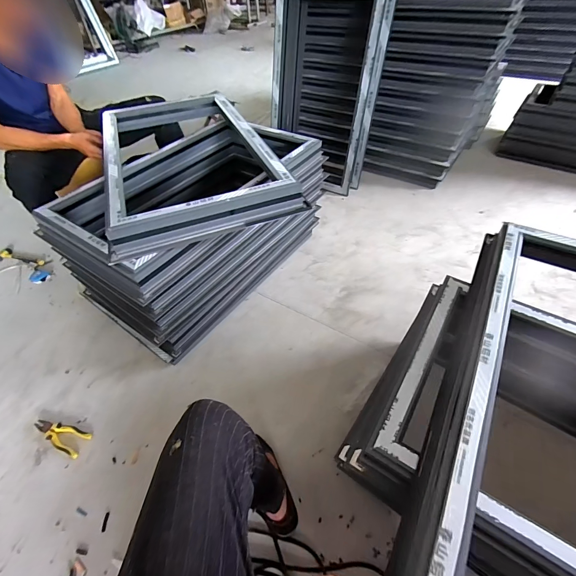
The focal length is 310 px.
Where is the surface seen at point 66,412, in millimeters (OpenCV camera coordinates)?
(-695, 391, 988)

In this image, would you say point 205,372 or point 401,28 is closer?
point 205,372

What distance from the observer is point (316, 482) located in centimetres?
85.4

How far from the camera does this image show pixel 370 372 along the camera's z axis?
103.5cm

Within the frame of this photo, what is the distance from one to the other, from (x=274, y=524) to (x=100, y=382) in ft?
2.432

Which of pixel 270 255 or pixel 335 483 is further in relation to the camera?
pixel 270 255

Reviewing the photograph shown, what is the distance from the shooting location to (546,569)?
46.1cm

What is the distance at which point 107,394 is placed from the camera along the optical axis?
3.424 ft

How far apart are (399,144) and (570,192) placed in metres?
0.995

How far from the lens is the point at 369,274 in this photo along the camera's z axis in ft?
4.525

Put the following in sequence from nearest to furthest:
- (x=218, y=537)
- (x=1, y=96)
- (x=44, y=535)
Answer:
(x=218, y=537) < (x=44, y=535) < (x=1, y=96)

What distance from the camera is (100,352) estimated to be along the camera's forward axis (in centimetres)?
114.9

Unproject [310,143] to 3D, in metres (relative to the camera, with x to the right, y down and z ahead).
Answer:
(0.082, -0.538, 1.171)

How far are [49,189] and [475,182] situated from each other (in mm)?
2112

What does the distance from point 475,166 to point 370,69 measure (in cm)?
93.0

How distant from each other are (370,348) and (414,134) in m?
1.207

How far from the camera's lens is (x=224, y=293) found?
1.155m

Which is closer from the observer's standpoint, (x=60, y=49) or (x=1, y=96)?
(x=1, y=96)

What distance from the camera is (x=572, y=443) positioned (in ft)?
3.315

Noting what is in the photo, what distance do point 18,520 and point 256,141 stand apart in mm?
1245

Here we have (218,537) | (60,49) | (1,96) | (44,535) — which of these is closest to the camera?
(218,537)

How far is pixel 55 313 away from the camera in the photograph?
127.2 centimetres

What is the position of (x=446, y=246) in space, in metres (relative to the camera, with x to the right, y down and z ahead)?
(0.751, -0.194, 1.486)
